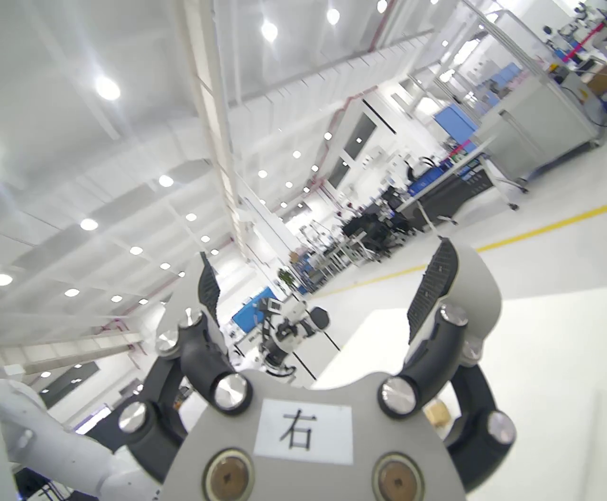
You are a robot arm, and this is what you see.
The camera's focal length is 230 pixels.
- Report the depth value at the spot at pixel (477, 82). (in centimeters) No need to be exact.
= 268
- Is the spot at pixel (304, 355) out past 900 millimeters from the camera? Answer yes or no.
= yes
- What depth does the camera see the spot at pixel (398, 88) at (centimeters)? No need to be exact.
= 502
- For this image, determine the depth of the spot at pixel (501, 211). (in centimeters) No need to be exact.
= 247
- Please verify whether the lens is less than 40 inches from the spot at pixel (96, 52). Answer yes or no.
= no
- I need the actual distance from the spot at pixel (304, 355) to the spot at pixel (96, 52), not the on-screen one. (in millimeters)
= 3641
